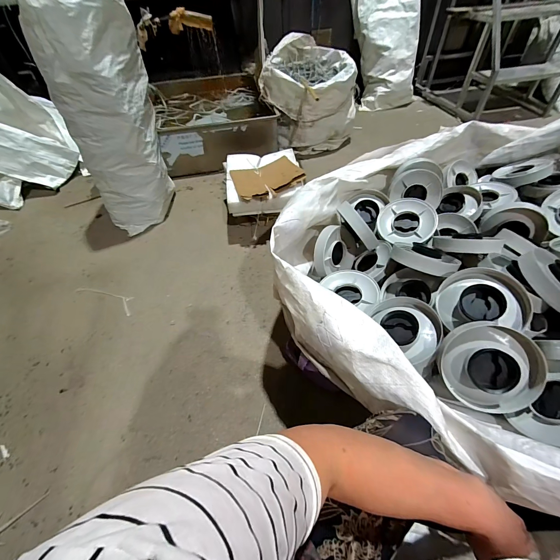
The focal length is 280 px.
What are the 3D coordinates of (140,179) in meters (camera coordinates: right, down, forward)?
(-0.619, -0.446, 1.253)

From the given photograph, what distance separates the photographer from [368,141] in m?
2.094

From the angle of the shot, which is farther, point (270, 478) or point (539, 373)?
point (539, 373)

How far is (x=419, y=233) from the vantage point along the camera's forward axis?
2.626ft

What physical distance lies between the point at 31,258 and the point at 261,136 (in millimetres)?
1320

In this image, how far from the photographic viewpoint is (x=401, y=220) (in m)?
0.843

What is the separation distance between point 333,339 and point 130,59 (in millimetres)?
1270

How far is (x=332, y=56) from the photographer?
1889 mm

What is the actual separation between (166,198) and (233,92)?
1355 mm

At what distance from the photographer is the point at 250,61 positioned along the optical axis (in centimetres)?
218.2

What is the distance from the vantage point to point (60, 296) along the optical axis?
3.660 ft

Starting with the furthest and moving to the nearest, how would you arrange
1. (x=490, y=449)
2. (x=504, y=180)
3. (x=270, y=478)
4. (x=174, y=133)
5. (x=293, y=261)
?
1. (x=174, y=133)
2. (x=504, y=180)
3. (x=293, y=261)
4. (x=490, y=449)
5. (x=270, y=478)

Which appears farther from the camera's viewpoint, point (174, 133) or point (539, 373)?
point (174, 133)

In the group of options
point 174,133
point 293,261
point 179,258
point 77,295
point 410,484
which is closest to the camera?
point 410,484

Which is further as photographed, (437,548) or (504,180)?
(504,180)

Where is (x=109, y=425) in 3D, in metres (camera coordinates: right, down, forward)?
(-0.502, 0.429, 0.832)

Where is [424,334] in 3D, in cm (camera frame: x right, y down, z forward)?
(30.5, 11.5, 59.9)

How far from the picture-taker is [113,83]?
0.993 m

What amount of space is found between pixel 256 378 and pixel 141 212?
0.977 m

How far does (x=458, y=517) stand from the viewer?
30.6cm

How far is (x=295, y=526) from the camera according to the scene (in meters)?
0.207

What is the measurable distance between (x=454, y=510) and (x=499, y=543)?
0.211 feet

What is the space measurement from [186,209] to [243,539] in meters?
1.527
